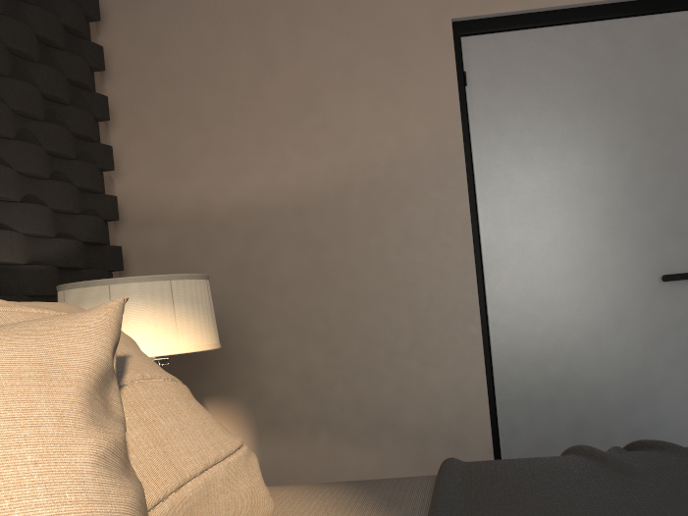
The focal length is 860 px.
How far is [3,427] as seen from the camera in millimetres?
730

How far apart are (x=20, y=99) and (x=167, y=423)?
212cm

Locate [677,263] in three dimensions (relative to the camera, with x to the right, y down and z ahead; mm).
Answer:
(1339, 19, 3351)

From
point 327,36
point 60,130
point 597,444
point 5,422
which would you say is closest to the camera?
point 5,422

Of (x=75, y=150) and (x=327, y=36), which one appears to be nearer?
(x=75, y=150)

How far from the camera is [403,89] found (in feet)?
11.6

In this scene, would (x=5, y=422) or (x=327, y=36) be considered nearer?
(x=5, y=422)

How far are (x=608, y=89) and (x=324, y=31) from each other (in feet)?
3.89

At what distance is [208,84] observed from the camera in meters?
3.68

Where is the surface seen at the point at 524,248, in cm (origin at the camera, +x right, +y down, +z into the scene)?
(74, -4, 347)

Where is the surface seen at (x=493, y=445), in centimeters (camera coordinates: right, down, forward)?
(60, 76, 344)

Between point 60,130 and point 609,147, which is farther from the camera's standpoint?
point 609,147

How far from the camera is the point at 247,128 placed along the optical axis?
3.65 meters

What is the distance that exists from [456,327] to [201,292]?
123cm

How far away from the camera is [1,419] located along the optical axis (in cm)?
74

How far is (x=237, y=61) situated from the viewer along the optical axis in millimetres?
3666

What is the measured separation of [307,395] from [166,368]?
603 millimetres

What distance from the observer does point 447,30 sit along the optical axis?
351 centimetres

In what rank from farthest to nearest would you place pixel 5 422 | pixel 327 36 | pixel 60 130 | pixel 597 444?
pixel 327 36
pixel 597 444
pixel 60 130
pixel 5 422

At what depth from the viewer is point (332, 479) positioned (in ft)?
11.5

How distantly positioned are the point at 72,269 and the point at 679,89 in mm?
2427

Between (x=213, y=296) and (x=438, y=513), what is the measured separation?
253 centimetres

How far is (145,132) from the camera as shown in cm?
373
